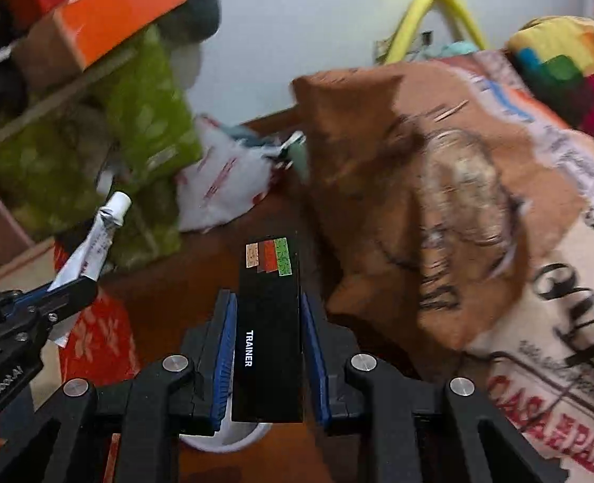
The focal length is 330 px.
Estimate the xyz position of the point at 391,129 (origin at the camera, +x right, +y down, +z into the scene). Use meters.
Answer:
(0.114, -0.131, 0.359)

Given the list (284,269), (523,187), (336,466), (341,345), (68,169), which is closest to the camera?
(341,345)

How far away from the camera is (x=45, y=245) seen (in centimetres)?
51.3

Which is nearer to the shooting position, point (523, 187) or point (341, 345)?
point (341, 345)

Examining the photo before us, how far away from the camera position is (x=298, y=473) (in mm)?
548

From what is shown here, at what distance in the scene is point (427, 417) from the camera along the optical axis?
6.7cm

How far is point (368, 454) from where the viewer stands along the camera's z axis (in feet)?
0.18

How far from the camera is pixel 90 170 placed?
51.9 cm

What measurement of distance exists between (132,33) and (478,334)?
0.58m

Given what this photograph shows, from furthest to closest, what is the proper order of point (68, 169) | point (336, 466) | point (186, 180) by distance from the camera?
point (186, 180), point (336, 466), point (68, 169)

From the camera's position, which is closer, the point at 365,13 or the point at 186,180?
the point at 186,180

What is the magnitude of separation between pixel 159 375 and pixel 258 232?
33.69 inches

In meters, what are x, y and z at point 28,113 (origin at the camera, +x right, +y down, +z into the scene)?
(-0.430, -0.203, 0.362)

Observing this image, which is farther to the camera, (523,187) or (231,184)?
(231,184)

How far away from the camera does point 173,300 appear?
2.647 ft

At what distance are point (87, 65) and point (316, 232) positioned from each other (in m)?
0.70

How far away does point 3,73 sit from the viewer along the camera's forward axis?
29.1 centimetres

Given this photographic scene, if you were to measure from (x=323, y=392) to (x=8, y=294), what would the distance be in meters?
0.18

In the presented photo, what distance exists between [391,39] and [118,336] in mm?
1350

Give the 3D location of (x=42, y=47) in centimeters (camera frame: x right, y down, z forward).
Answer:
(-32.5, -25.1, 26.8)

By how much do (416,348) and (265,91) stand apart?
3.255 ft

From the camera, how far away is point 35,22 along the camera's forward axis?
0.26 metres

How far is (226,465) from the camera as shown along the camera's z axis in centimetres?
56.3
